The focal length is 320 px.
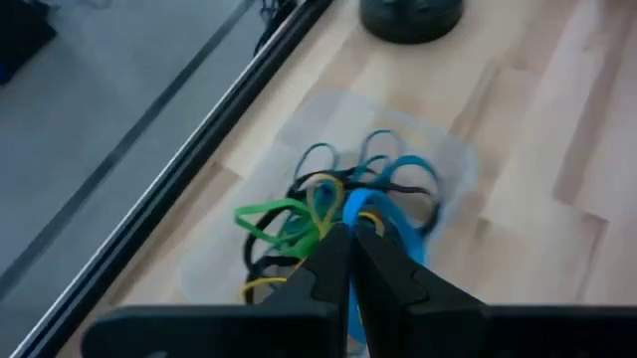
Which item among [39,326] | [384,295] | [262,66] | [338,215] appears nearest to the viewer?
[384,295]

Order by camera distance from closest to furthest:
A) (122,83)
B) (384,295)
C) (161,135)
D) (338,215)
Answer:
(384,295) → (338,215) → (161,135) → (122,83)

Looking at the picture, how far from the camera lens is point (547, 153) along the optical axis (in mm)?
294

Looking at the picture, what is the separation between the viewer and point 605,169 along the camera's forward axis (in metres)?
0.279

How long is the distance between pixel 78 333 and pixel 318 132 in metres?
0.303

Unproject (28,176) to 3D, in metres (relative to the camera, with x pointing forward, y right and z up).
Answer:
(1.591, -1.462, 0.028)

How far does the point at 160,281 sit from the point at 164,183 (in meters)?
0.099

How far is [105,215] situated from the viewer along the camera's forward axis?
141.3 centimetres

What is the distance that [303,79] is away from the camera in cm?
38.4

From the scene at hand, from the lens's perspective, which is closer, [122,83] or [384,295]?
[384,295]

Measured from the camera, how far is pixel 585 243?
0.258m

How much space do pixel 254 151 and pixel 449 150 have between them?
20.2 cm

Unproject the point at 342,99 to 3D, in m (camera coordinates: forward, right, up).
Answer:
(0.360, 0.024, 0.092)

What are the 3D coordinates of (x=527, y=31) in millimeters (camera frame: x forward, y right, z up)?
(355, 229, 168)

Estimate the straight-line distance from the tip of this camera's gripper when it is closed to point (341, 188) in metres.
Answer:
0.152

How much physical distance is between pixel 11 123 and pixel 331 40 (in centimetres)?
220.9

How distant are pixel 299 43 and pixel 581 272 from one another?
0.375m

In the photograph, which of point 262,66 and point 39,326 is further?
point 262,66

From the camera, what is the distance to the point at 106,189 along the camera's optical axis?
147.2 cm

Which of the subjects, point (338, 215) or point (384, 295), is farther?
point (338, 215)

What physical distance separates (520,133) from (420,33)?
0.157 m

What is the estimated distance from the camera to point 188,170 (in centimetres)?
34.4

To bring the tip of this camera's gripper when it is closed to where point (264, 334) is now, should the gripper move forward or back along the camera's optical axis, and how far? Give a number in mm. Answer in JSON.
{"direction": "back", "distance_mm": 74}

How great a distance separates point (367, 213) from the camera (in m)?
0.251

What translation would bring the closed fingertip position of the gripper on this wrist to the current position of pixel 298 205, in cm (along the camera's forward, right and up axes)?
(15.5, -2.9, 0.0)

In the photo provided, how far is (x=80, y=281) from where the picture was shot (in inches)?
11.94

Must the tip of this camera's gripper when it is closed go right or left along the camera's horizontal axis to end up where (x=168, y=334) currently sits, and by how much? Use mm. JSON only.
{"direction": "left", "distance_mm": 27}
